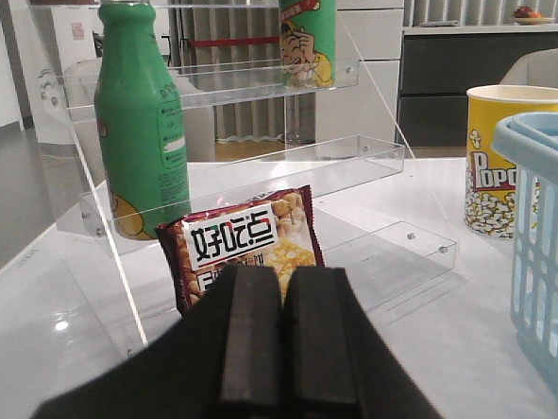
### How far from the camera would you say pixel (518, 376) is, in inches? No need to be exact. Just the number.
15

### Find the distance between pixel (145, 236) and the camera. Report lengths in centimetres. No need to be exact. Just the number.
38

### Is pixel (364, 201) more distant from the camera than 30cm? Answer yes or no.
yes

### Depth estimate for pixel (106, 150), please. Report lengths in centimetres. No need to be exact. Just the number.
36

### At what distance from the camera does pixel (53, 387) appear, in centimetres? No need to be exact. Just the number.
38

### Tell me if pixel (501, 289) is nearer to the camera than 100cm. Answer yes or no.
yes

